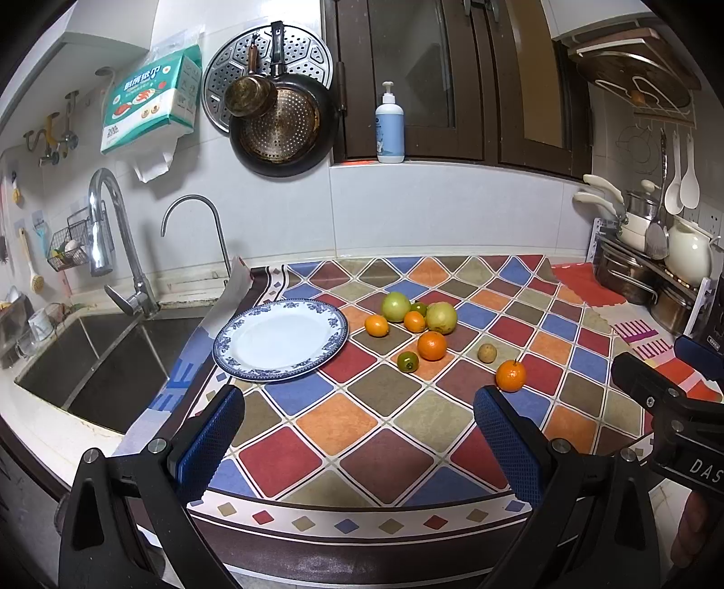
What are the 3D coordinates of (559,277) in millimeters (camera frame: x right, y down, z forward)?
(514, -78, 571)

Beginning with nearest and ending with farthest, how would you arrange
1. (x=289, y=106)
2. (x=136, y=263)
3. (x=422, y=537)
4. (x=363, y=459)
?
(x=422, y=537), (x=363, y=459), (x=289, y=106), (x=136, y=263)

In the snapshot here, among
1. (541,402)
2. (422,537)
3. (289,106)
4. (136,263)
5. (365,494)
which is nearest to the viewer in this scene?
(422,537)

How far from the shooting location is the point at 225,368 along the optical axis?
1.145 ft

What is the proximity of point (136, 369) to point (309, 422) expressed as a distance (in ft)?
1.265

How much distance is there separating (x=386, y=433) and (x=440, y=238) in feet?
1.534

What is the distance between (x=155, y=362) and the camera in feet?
1.379

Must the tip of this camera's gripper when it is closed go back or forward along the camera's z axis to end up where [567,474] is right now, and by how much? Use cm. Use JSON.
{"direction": "back", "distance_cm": 8.2}

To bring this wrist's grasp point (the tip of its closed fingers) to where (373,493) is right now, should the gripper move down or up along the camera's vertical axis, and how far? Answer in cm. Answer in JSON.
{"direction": "down", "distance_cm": 13.2}

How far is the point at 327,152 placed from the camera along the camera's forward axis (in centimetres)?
49.8

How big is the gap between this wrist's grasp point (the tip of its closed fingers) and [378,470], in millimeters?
159

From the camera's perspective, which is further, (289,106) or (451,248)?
(451,248)

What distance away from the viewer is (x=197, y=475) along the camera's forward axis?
0.063m

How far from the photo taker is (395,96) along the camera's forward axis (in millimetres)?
505

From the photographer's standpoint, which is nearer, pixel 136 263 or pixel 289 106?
pixel 289 106

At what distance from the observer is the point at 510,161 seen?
1.828 feet

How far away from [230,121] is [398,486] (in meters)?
0.657

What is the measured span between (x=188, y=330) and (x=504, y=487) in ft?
1.972

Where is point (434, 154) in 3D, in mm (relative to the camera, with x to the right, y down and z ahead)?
(178, -359, 565)

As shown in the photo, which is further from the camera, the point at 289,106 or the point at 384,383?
the point at 289,106

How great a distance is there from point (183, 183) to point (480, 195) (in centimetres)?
69.0

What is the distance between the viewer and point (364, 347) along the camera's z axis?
403mm

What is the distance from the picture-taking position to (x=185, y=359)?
16.04 inches

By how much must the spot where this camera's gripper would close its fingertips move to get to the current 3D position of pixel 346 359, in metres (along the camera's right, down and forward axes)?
(-0.016, 0.036, 0.252)

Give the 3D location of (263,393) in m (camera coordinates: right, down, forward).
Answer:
(-0.121, 0.109, 0.329)

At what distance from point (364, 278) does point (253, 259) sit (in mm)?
265

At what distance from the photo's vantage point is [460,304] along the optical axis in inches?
19.37
